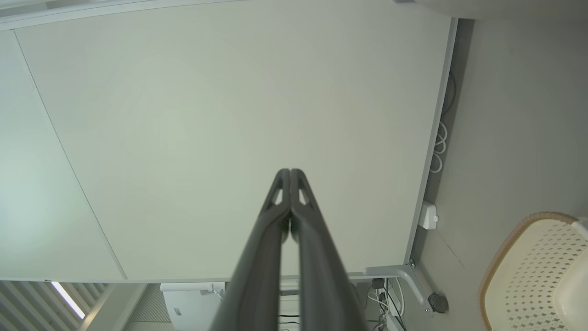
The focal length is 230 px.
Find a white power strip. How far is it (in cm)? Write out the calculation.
Pixel: (429, 216)
Endpoints: (427, 229), (432, 203)
Size in the image = √((432 - 427)² + (229 - 203)²) = 26 px
Real size ≈ 9.8 cm
Distance = focal length · real size / size in the image = 230 · 9.8 / 26 = 86.7 cm
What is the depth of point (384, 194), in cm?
76.4
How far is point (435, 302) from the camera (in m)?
0.756
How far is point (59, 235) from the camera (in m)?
0.812
